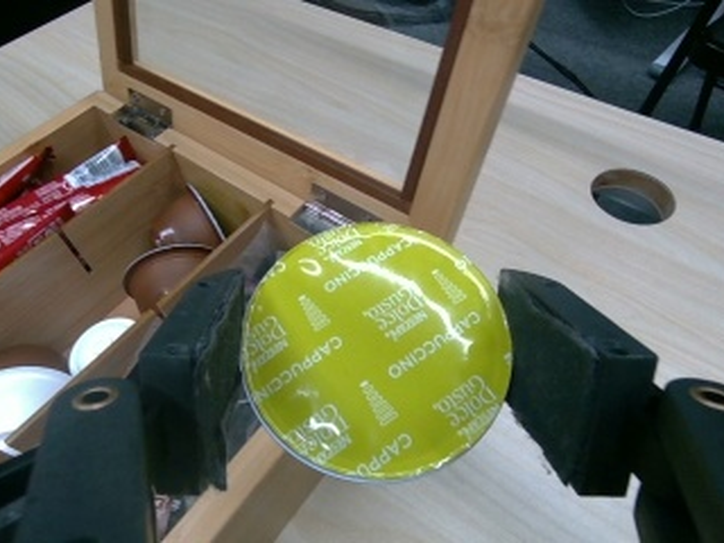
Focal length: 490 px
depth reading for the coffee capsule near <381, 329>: 8.4cm.
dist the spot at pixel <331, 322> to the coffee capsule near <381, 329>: 0.9cm.
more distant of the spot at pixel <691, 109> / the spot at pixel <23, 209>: The spot at pixel <691, 109>.
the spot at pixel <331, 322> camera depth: 8.5cm.
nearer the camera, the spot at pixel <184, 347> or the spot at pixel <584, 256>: The spot at pixel <184, 347>.
